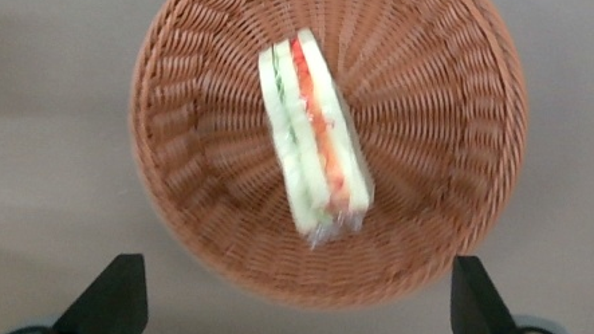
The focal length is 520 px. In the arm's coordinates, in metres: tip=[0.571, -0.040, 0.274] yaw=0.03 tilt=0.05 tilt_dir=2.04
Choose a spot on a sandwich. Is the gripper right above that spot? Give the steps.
Sandwich: pixel (314, 141)
Spot straight below the gripper: (326, 145)
Offset right in the picture ≈ -0.009 m
Offset up in the picture ≈ 0.002 m
Picture right, in the arm's axes = (cos(yaw), sin(yaw)) = (cos(0.03), sin(0.03)) = (1.000, 0.030)
Picture up, in the arm's axes = (-sin(yaw), cos(yaw)) = (-0.030, 1.000)
Move = offset right × picture right + offset up × picture up = -0.009 × (1.000, 0.030) + 0.002 × (-0.030, 1.000) = (-0.009, 0.002) m
Target = tip + move = (0.571, -0.040) + (-0.009, 0.002) = (0.562, -0.038) m
Length of the move = √((-0.009)² + 0.002²) = 0.009 m
Lined up (within 0.02 m)? 0.009 < 0.02, so yes
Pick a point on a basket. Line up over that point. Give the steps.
Basket: pixel (445, 57)
Spot straight below the gripper: (326, 145)
Offset right in the picture ≈ 0.092 m
Offset up in the picture ≈ 0.051 m
Picture right, in the arm's axes = (cos(yaw), sin(yaw)) = (cos(0.03), sin(0.03)) = (1.000, 0.030)
Picture up, in the arm's axes = (-sin(yaw), cos(yaw)) = (-0.030, 1.000)
Move = offset right × picture right + offset up × picture up = 0.092 × (1.000, 0.030) + 0.051 × (-0.030, 1.000) = (0.090, 0.054) m
Target = tip + move = (0.571, -0.040) + (0.090, 0.054) = (0.661, 0.014) m
Length of the move = √(0.090² + 0.054²) = 0.105 m
Lined up before moving (within 0.02 m)? 0.105 ≥ 0.02, so no
